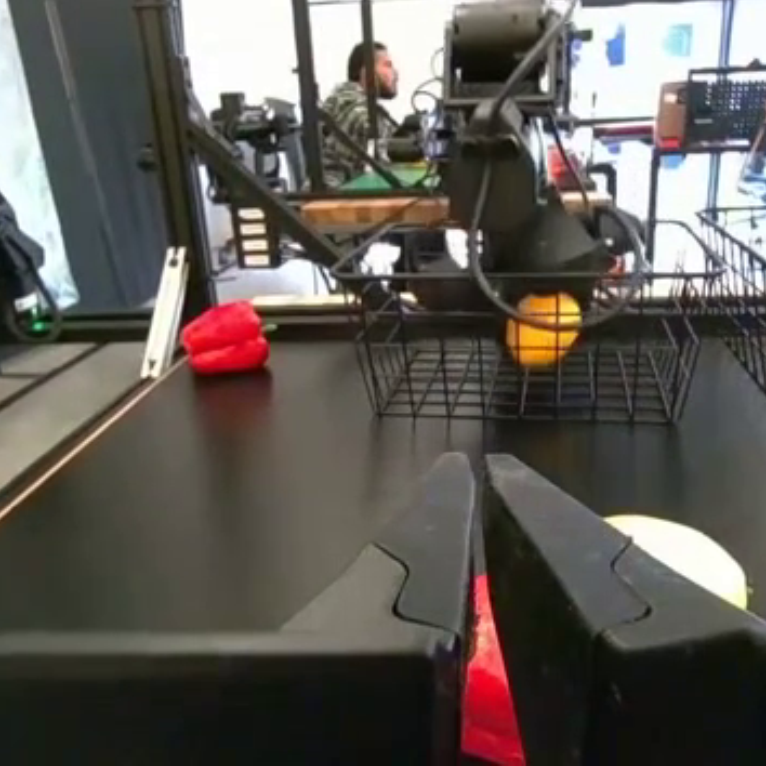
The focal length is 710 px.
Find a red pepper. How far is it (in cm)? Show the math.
Pixel: (221, 336)
Edge pixels: (187, 352), (262, 329)
Apparent size = √((262 − 187)² + (352 − 329)²) = 78 px
Physical size ≈ 7.3 cm
Depth = focal length × physical size / apparent size = 710 × 7.3 / 78 = 66.4 cm
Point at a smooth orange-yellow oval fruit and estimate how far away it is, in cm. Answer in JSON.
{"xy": [539, 345], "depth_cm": 58.7}
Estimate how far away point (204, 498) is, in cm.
47.4
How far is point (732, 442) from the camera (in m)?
0.506
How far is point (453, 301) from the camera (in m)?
0.562
